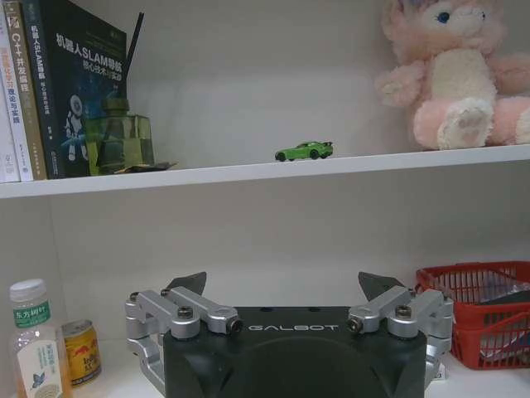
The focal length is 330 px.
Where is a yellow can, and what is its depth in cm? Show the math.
Position in the image: (79, 352)
Opposite edges: (77, 321), (87, 382)
Size in the image = √((87 − 77)² + (382 − 321)²) = 62 px
Actual size ≈ 10.1 cm
Depth = focal length × actual size / size in the image = 330 × 10.1 / 62 = 53.8 cm
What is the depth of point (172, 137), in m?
0.63
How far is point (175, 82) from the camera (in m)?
0.62
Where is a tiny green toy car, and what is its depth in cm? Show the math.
Position in the image: (305, 151)
Opposite edges: (275, 153), (332, 149)
Size in the image = √((332 − 275)² + (153 − 149)²) = 57 px
Actual size ≈ 7.8 cm
Depth = focal length × actual size / size in the image = 330 × 7.8 / 57 = 45.2 cm
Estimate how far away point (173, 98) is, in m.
0.62
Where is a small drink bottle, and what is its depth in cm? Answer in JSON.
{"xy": [36, 349], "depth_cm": 44.2}
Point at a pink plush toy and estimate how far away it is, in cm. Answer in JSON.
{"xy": [460, 75], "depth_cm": 47.8}
